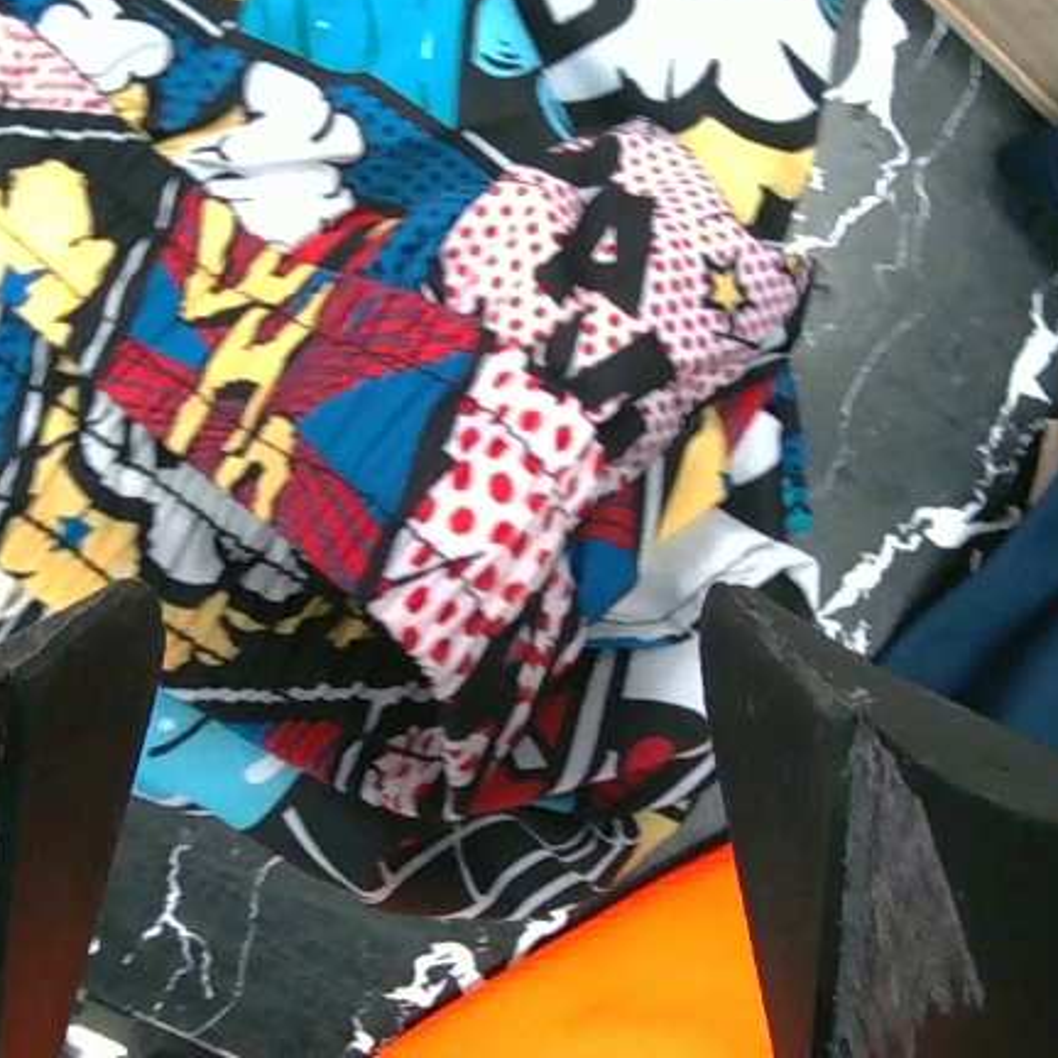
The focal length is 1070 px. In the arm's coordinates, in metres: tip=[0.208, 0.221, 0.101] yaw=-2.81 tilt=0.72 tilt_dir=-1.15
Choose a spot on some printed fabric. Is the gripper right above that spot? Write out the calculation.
Printed fabric: pixel (57, 243)
Where the gripper would land: (426, 606)
Gap right in the image ≈ -0.068 m
Gap up in the image ≈ 0.053 m
Image right, in the arm's axes = (cos(yaw), sin(yaw)) = (cos(-2.81), sin(-2.81)) = (-0.946, -0.326)
Image up, in the arm's axes = (-sin(yaw), cos(yaw)) = (0.326, -0.946)
Move = gap right × image right + gap up × image up = -0.068 × (-0.946, -0.326) + 0.053 × (0.326, -0.946) = (0.082, -0.028) m
Goal = tip + move = (0.208, 0.221) + (0.082, -0.028) = (0.290, 0.193) m
Distance to move = √(0.082² + (-0.028)²) = 0.087 m
Lined up (within 0.02 m)? 0.087 ≥ 0.02, so no
